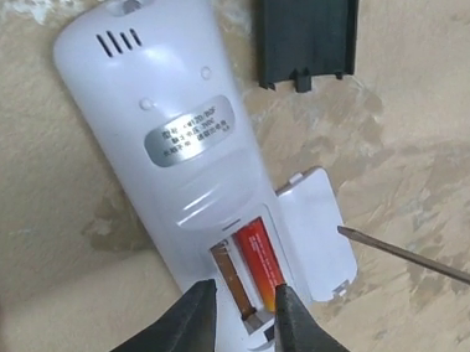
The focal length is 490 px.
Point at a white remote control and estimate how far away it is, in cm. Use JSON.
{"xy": [170, 149], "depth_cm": 13.5}
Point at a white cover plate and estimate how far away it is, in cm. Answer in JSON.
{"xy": [315, 238], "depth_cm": 20.2}
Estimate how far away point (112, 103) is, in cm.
12.4
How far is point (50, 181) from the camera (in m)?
0.140
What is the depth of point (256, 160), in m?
0.154
